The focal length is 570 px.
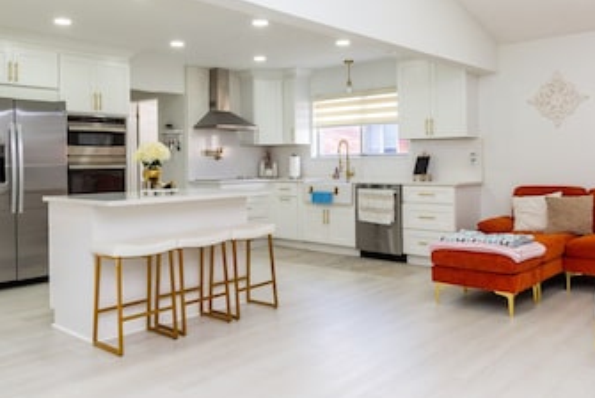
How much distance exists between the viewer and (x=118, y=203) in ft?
11.1

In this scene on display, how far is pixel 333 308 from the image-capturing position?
4.46m

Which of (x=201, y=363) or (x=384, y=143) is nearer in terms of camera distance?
(x=201, y=363)

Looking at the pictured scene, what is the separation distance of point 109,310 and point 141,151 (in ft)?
3.98

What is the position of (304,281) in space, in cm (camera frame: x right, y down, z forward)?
(5, 77, 542)

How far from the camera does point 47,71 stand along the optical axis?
5.48 meters

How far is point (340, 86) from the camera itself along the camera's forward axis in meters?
7.74

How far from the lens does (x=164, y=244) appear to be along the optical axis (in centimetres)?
349

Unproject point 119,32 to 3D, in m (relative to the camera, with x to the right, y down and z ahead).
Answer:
(-1.75, -1.63, 5.44)

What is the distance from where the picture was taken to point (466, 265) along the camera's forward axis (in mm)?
4434

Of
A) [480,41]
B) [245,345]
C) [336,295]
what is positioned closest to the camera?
[245,345]

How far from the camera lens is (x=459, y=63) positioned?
5.43m

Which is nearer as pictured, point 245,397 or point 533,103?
point 245,397

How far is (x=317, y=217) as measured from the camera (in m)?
7.18

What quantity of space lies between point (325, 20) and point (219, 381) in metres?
2.30

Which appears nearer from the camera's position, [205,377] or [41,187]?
[205,377]

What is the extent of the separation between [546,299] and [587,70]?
7.78ft

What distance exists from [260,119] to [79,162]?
9.52ft

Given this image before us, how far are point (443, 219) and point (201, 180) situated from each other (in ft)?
10.6

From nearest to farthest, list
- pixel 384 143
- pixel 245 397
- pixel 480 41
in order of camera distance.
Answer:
pixel 245 397 < pixel 480 41 < pixel 384 143

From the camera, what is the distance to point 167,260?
4.15 metres

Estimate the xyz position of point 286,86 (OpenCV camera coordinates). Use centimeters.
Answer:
(-17, -160, 798)

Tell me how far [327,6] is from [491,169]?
3375 millimetres
